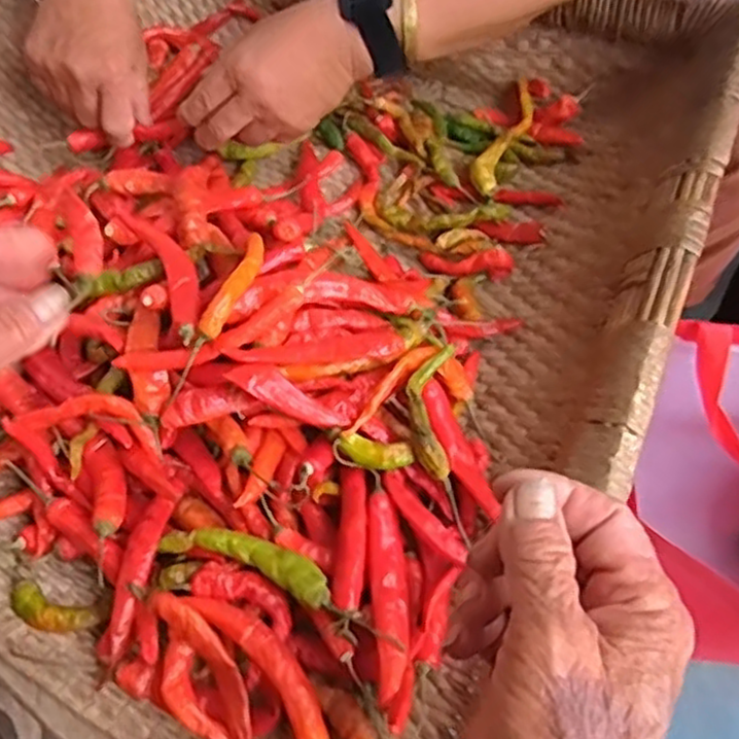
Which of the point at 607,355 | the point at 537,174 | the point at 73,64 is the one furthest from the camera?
the point at 537,174

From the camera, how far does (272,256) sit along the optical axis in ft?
1.416

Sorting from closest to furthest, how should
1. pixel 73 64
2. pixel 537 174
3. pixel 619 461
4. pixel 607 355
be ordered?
pixel 619 461 → pixel 607 355 → pixel 73 64 → pixel 537 174

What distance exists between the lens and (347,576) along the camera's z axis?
1.223 ft

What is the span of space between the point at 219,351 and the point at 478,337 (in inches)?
7.12

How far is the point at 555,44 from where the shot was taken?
61.0cm

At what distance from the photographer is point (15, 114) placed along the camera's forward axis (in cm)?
61.1

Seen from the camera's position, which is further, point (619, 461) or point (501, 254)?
point (501, 254)

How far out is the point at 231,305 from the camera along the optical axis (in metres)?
0.397

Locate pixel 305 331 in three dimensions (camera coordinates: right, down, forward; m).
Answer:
(-0.036, -0.021, 0.424)

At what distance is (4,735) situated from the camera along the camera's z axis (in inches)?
24.69

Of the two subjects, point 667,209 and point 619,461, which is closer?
point 619,461

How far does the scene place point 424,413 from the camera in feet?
1.329

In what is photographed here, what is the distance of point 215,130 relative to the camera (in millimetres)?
524

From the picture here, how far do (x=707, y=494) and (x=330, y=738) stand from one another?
1.989 feet

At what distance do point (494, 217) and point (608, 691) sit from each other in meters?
0.395

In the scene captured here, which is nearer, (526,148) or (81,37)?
(81,37)

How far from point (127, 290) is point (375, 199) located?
0.212 metres

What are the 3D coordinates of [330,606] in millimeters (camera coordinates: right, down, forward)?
(-19, 115, 364)

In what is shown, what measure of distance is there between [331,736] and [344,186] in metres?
0.395

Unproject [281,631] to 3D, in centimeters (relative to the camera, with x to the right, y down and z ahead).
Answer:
(-4.3, 12.8, 36.9)

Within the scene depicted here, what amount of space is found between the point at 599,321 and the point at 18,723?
22.72 inches

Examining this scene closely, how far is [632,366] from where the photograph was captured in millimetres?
396
